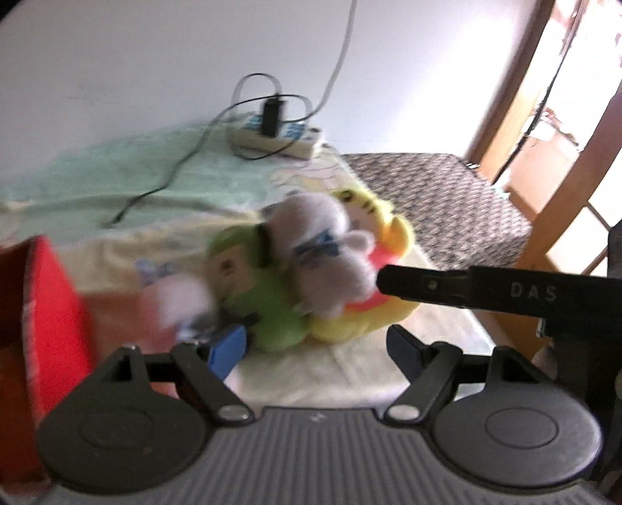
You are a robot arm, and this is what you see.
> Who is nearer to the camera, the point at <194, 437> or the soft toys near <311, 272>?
The point at <194, 437>.
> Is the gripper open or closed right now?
The gripper is open, with a wide gap between its two jaws.
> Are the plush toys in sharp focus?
No, the plush toys look soft and blurry.
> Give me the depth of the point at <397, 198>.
0.739 meters.
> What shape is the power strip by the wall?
A long rectangular block
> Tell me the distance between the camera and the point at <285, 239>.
0.247 meters.
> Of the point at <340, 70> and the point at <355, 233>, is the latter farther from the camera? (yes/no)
No.
